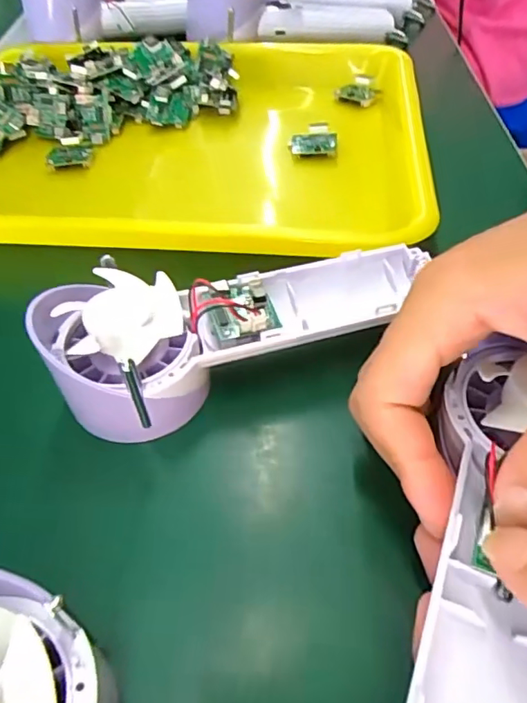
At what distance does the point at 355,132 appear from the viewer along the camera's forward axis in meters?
0.399

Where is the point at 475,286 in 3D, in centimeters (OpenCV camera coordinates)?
(6.1, -1.9, 15.6)

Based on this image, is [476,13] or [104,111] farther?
[476,13]

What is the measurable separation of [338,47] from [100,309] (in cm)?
33.2

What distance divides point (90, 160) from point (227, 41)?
15.9cm

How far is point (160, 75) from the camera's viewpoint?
390mm

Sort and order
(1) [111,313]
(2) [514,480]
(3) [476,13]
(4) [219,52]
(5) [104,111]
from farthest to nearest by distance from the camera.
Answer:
1. (3) [476,13]
2. (4) [219,52]
3. (5) [104,111]
4. (1) [111,313]
5. (2) [514,480]

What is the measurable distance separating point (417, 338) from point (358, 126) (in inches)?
11.52

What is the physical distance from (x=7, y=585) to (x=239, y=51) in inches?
16.19

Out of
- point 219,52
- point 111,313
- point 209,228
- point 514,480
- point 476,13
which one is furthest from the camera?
point 476,13

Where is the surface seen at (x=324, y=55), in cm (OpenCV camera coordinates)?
(4.9, -23.5, 42.8)

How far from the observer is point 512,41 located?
2.824 ft

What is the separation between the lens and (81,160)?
361 millimetres

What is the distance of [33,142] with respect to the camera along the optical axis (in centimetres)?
38.3

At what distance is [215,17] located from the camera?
0.421m

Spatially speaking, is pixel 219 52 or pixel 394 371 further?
pixel 219 52

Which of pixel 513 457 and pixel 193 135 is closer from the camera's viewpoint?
pixel 513 457

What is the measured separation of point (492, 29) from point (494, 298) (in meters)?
0.889

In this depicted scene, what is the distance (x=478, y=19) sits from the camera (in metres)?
0.824

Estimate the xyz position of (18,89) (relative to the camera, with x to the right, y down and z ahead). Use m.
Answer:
(-0.174, -0.186, 0.383)

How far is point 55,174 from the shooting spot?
1.183ft

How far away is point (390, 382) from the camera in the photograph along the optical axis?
0.541 feet

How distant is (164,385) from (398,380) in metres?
0.092
